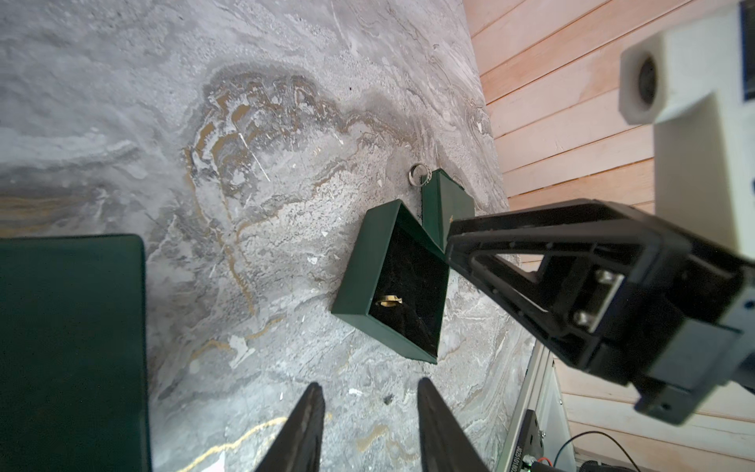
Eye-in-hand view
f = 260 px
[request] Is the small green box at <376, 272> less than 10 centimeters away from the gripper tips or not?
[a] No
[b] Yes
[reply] [b]
